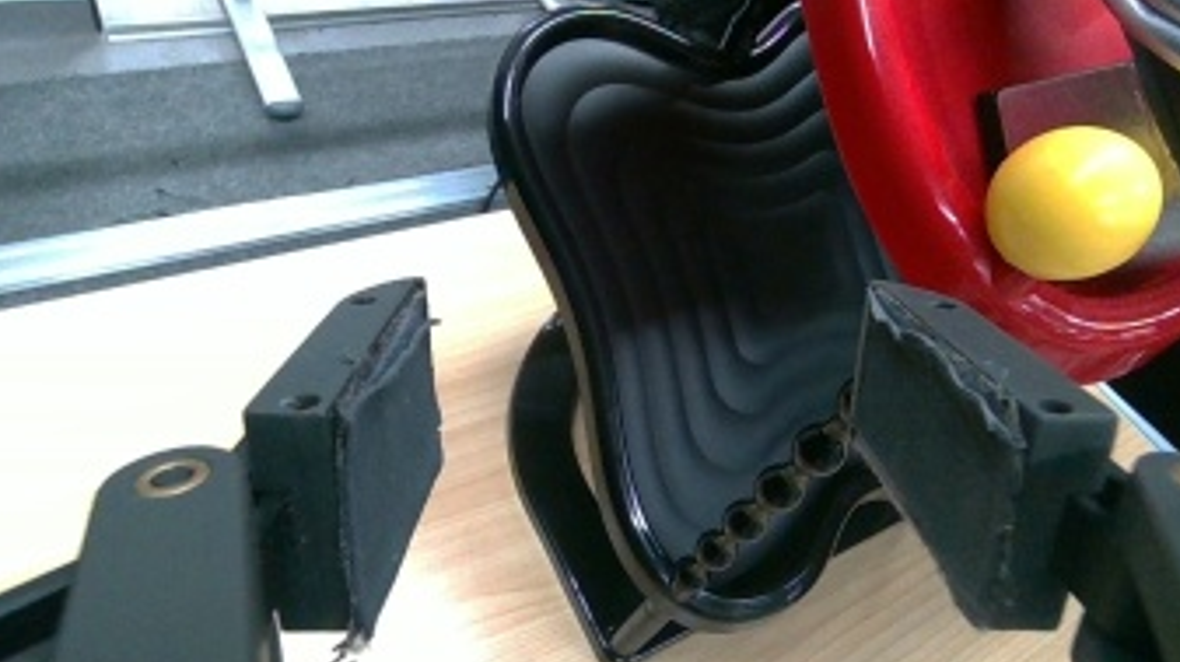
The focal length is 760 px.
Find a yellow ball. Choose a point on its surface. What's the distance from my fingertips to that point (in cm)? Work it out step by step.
Where the fingertips would meet: pixel (632, 314), depth ≈ 10.8 cm
Yellow ball: pixel (1076, 183), depth ≈ 14.7 cm
Ahead = object depth - fingertip depth = 14.7 - 10.8 = 3.9 cm
Right of the fingertips ≈ 8.8 cm
Down from the fingertips ≈ -2.7 cm
Total distance = √(ahead² + right² + down²) = √(3.9² + 8.8² + (-2.7)²) = 10.0 cm
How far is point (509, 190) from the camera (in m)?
0.343
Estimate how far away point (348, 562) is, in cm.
7.9
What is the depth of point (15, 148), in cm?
127.0
